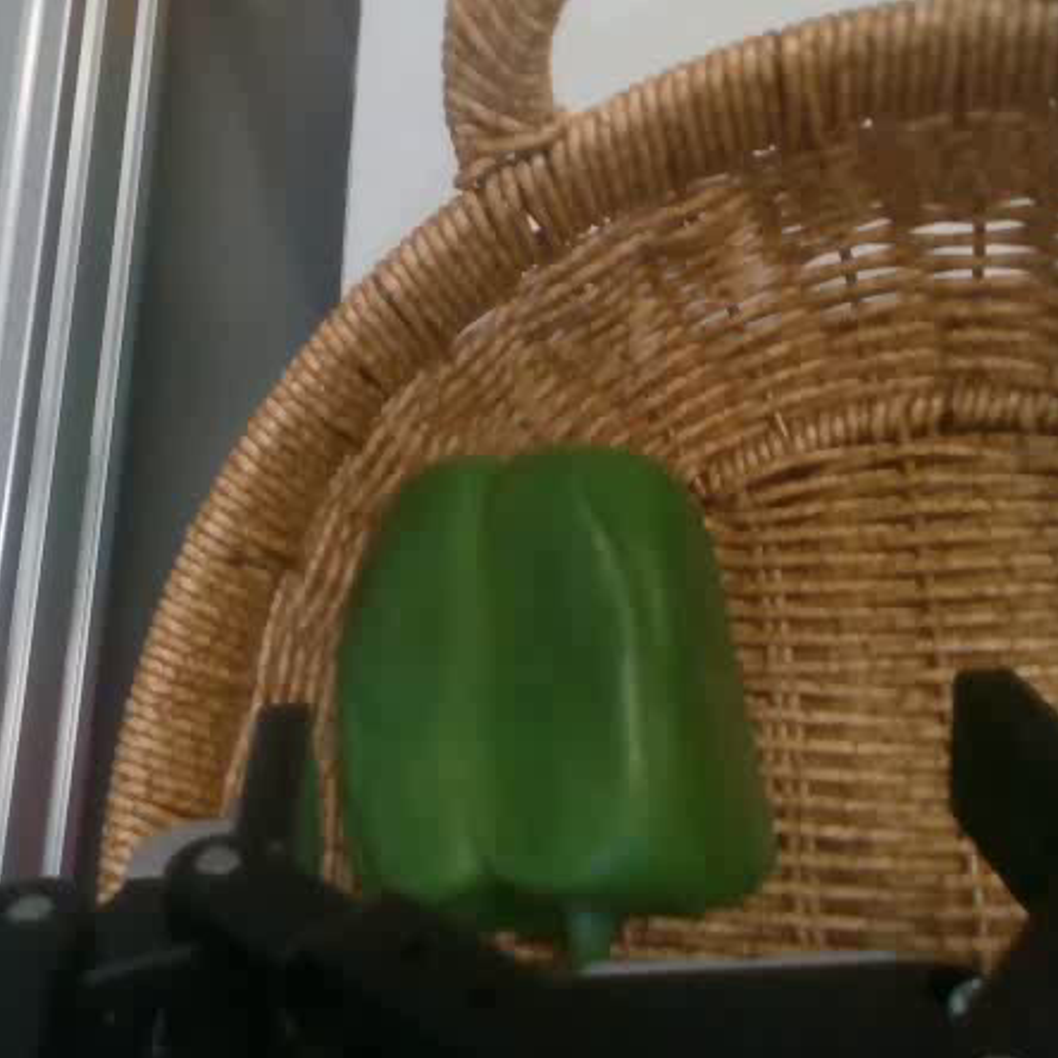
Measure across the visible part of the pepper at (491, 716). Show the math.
Real size: about 6.8 cm
Endpoints: (337, 748), (737, 667)
Size in the image = sqrt((737 - 337)^2 + (748 - 667)^2) = 408 px
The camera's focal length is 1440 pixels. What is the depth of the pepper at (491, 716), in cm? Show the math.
Distance = focal length * real size / size in the image = 1440 * 6.8 / 408 = 24.0 cm
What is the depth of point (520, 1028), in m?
0.102
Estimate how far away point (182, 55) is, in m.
0.572
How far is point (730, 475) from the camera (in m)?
0.278
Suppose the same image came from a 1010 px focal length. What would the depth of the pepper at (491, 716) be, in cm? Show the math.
Distance = focal length * real size / size in the image = 1010 * 6.8 / 408 = 16.8 cm
